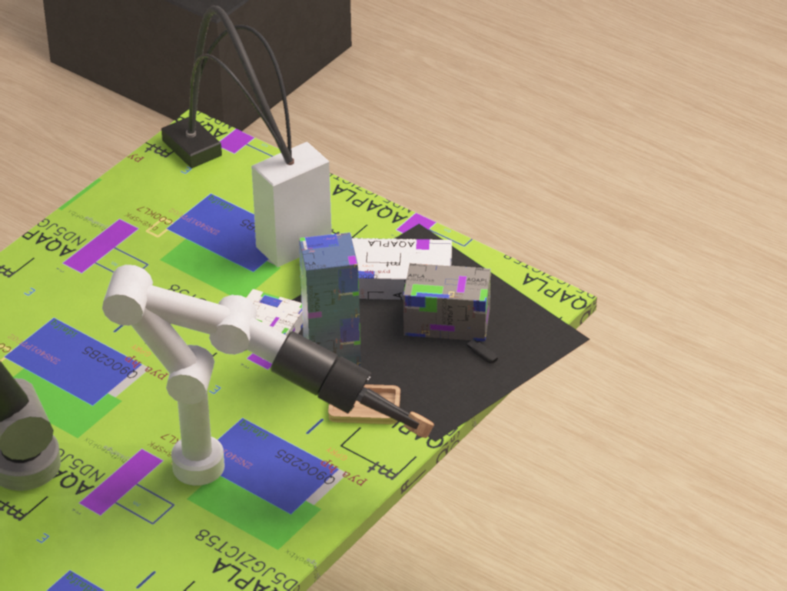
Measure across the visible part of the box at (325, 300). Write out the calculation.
True span: about 7.7 cm
Edges: (302, 302), (358, 299)
Apparent span = sqrt((358 - 302)^2 + (302 - 299)^2) = 56 px
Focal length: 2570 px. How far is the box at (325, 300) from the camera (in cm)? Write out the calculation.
Depth = focal length * true span / apparent span = 2570 * 7.7 / 56 = 353.4 cm
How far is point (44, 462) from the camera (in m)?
3.448
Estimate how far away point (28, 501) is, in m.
3.443
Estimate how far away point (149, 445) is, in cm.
352.1
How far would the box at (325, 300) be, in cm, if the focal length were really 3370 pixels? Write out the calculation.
Depth = focal length * true span / apparent span = 3370 * 7.7 / 56 = 463.4 cm
